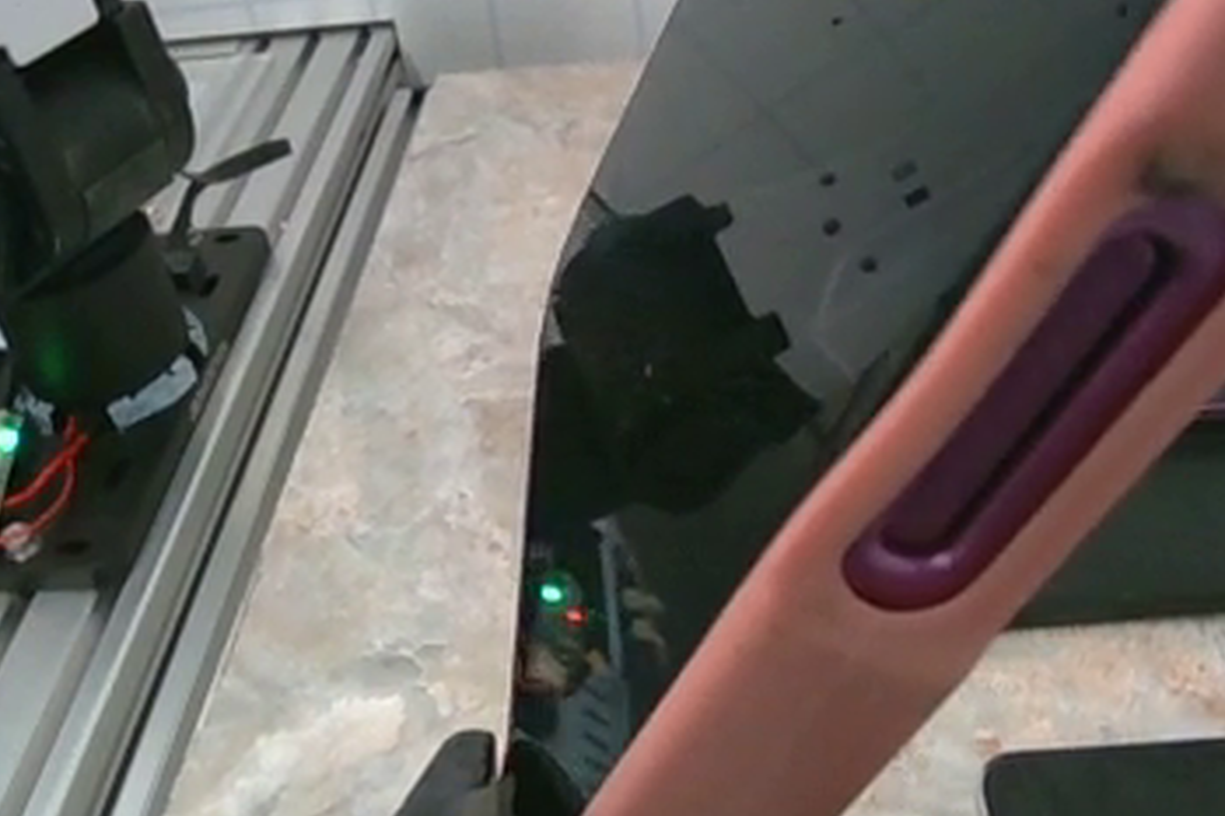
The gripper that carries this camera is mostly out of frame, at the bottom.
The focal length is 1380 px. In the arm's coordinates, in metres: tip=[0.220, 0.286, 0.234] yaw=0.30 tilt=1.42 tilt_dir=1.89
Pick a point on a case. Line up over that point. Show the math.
Case: pixel (1090, 341)
Going straight down, the gripper lands at: (609, 807)
Error right in the image ~ 0.023 m
Error up in the image ~ -0.017 m (as if seen from straight overhead; perspective puts the point's pixel above the landing spot)
Image right, in the arm's axes = (cos(yaw), sin(yaw)) = (cos(0.30), sin(0.30)) = (0.955, 0.296)
Image up, in the arm's axes = (-sin(yaw), cos(yaw)) = (-0.296, 0.955)
Move = error right * image right + error up * image up = 0.023 * (0.955, 0.296) + (-0.017) * (-0.296, 0.955) = (0.027, -0.009) m
Goal = tip + move = (0.220, 0.286) + (0.027, -0.009) = (0.247, 0.277) m
Length of the move = sqrt(0.027**2 + (-0.009)**2) = 0.028 m
Lined up to begin with (within 0.02 m)? 0.028 >= 0.02, so no
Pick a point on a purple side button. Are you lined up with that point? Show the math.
Purple side button: pixel (1055, 415)
Going straight down, the gripper lands at: (609, 807)
Error right in the image ~ 0.022 m
Error up in the image ~ -0.017 m (as if seen from straight overhead; perspective puts the point's pixel above the landing spot)
Image right, in the arm's axes = (cos(yaw), sin(yaw)) = (cos(0.30), sin(0.30)) = (0.955, 0.296)
Image up, in the arm's axes = (-sin(yaw), cos(yaw)) = (-0.296, 0.955)
Move = error right * image right + error up * image up = 0.022 * (0.955, 0.296) + (-0.017) * (-0.296, 0.955) = (0.026, -0.010) m
Goal = tip + move = (0.220, 0.286) + (0.026, -0.010) = (0.246, 0.276) m
Length of the move = sqrt(0.026**2 + (-0.010)**2) = 0.028 m
Lined up (within 0.02 m)? 0.028 >= 0.02, so no
